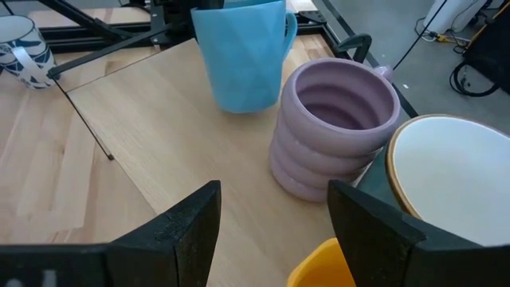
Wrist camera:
> If the blue mug at (231,45) tows the lavender mug at (339,112) behind it, which way is the pair heading in the image, left or right? Return JSON.
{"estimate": "left"}
> Fill the blank with left or right so the sentence is correct for the camera view: 'The gripper is not to the ___ of the lavender mug at (339,112).'
Return JSON.
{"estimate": "right"}
